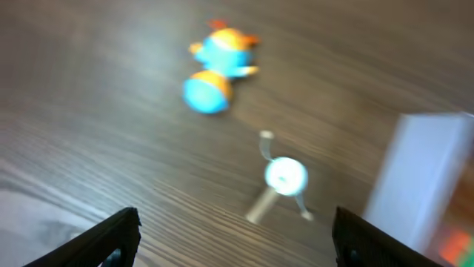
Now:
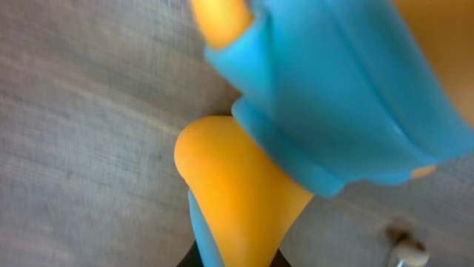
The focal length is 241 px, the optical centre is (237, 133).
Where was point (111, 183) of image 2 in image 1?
[167, 110]
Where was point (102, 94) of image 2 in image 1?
[170, 80]
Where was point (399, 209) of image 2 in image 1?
[263, 121]
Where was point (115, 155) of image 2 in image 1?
[170, 99]
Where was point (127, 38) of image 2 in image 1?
[181, 65]
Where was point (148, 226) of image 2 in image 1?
[177, 128]
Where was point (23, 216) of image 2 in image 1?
[132, 123]
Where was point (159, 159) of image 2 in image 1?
[185, 101]
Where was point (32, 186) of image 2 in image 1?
[139, 111]
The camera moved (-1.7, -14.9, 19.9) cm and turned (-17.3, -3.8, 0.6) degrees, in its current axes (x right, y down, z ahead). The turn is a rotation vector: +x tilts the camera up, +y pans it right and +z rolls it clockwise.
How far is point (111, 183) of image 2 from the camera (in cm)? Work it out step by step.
In image 1: (167, 110)
Lens distortion: small
With the camera's turn undone = (167, 110) rotated by (17.3, 3.8, -0.6) degrees = (179, 34)
Shift in y = 34 − 183 = -149 px
Pixels from centre = 34 − 133 = -99 px
Depth = (focal length × move down − pixels from centre × move ahead) ÷ shift = (241 × (-14.9) − (-99) × 19.9) ÷ (-149) = (-3590.9 − (-1970.1)) ÷ (-149) = -1620.8 ÷ (-149) = 10.9 cm
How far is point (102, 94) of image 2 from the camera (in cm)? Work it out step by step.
In image 1: (170, 80)
Lens distortion: small
With the camera's turn undone = (170, 80) rotated by (17.3, 3.8, -0.6) degrees = (179, -2)
Shift in y = -2 − 94 = -96 px
Pixels from centre = -2 − 133 = -135 px
Depth = (focal length × move down − pixels from centre × move ahead) ÷ shift = (241 × (-14.9) − (-135) × 19.9) ÷ (-96) = (-3590.9 − (-2686.5)) ÷ (-96) = -904.4 ÷ (-96) = 9.4 cm
